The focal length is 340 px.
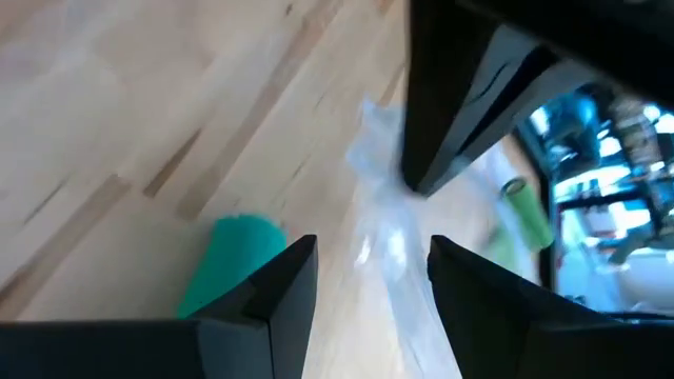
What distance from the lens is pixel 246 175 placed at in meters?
0.20

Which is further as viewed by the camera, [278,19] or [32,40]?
[278,19]

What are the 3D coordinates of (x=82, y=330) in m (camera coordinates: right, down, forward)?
(-0.027, 0.015, 0.035)

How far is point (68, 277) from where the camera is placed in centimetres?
13.3

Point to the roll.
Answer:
[237,258]

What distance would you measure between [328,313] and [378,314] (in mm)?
49

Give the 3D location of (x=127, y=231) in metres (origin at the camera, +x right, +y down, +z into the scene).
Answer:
(-0.096, 0.018, 0.151)

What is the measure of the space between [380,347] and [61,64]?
0.799ft

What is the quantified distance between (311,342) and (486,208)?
0.29 m

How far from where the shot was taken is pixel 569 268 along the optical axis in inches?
118.65

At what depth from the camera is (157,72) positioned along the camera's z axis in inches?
6.89

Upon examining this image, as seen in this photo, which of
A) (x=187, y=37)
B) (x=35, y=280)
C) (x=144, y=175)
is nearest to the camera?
(x=35, y=280)

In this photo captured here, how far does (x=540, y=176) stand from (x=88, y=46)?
629 mm

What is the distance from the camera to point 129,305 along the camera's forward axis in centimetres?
14.5

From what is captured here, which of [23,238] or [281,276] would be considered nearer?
[281,276]

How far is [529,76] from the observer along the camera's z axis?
0.09m

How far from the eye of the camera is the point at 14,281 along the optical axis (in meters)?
0.12

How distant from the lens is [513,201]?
44.5cm
